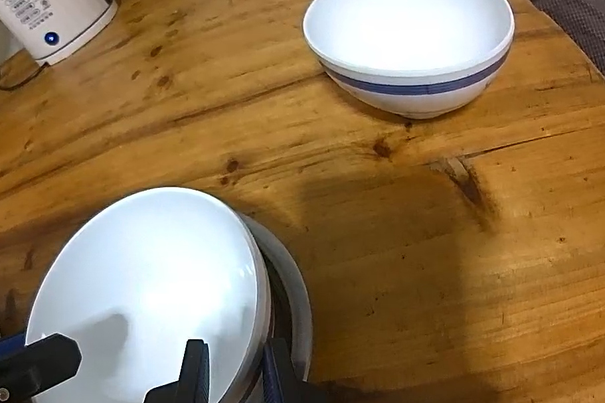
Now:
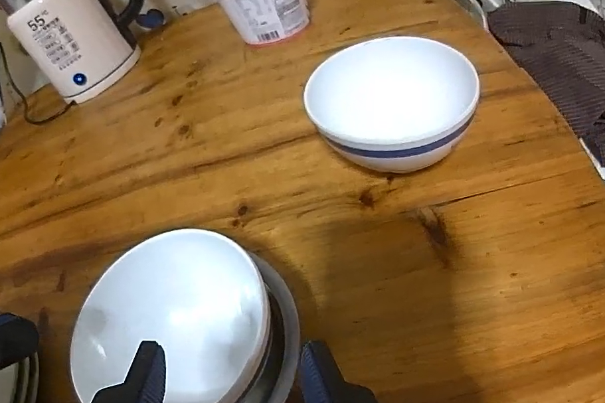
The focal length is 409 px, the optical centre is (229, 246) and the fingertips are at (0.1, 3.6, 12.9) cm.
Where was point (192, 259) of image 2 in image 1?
[169, 224]
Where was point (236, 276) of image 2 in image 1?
[223, 243]
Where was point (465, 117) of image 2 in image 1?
[500, 51]
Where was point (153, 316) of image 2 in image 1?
[124, 295]
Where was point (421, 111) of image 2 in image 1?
[444, 44]
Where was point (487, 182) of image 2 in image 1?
[520, 131]
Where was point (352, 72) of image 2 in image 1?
out of view
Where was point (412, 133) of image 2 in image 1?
[437, 65]
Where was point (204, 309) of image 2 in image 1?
[185, 284]
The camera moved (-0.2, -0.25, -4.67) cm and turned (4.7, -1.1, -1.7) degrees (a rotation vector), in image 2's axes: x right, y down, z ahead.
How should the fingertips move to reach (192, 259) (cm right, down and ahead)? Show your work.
Match in image 1: (169, 224)
Lens distortion: small
Without the rotation = (169, 224) rotated by (-4.7, 1.1, 1.7) degrees = (177, 256)
Shift in x = 177 - 192 = -15 px
Pixels from centre = 177 - 229 = -52 px
Depth = (focal length * move right - pixels from centre * move ahead) / shift = (409 * (-0.2) - (-52) * (-4.67)) / (-15) = (-81.8 - 242.84) / (-15) = -324.64 / (-15) = 21.6 cm
Right of the camera = (x - centre x) * depth / focal length = (192 - 229) * 21.6 / 409 = -2.0 cm
Down from the camera = (y - centre y) * depth / focal length = (259 - 246) * 21.6 / 409 = 0.7 cm
From the fingertips = (right, down, depth) - fingertips = (-2.0, 0.7, 21.6) - (0.1, 3.6, 12.9) = (-2.1, -2.9, 8.7) cm
Between the fingers? no
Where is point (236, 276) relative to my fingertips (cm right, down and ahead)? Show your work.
Match in image 1: (223, 243)
Lens distortion: small
Without the rotation = (223, 243) rotated by (-4.7, 1.1, 1.7) degrees = (230, 277)
Shift in x = 230 - 236 = -6 px, too small to triangulate
Depth: about 20.1 cm
Right of the camera = (x - centre x) * depth / focal length = (236 - 229) * 20.1 / 409 = 0.3 cm
Down from the camera = (y - centre y) * depth / focal length = (276 - 246) * 20.1 / 409 = 1.5 cm
From the fingertips = (right, down, depth) - fingertips = (0.3, 1.5, 20.1) - (0.1, 3.6, 12.9) = (0.2, -2.1, 7.2) cm
Between the fingers? no
